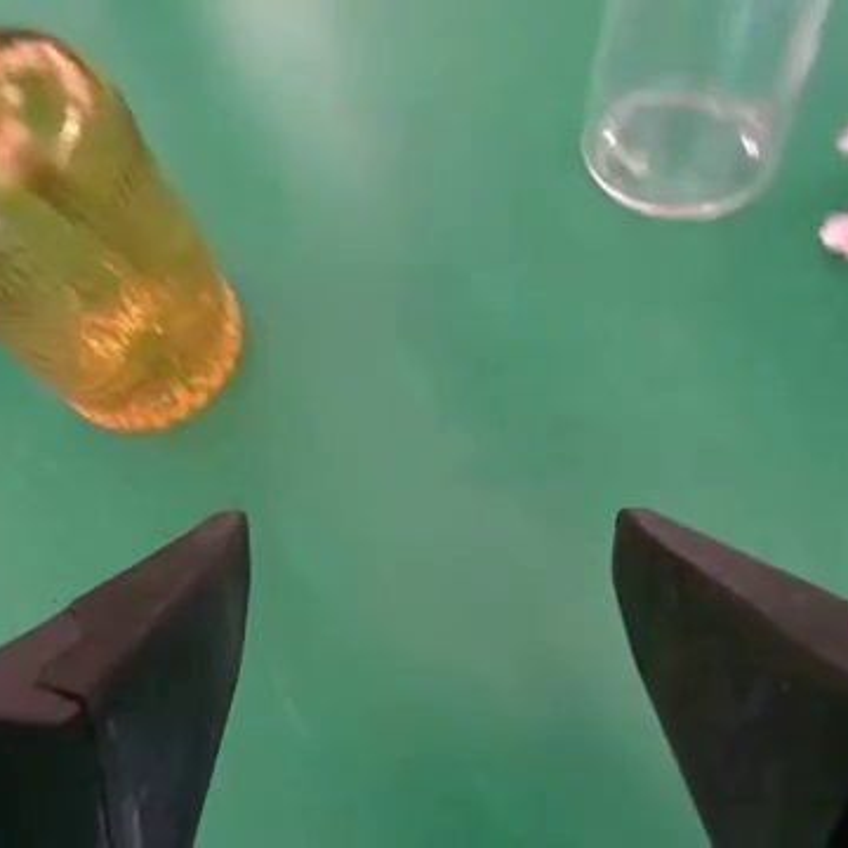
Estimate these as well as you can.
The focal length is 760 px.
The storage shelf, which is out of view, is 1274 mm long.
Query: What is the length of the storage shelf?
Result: 1274 mm
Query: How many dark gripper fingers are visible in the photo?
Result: Two gripper fingers
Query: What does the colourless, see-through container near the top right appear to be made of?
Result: Clear glass or plastic
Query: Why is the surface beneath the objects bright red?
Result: The surface beneath the objects is green, not red.
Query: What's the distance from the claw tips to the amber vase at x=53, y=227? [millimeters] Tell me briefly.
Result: 117 millimeters from the fingertips.
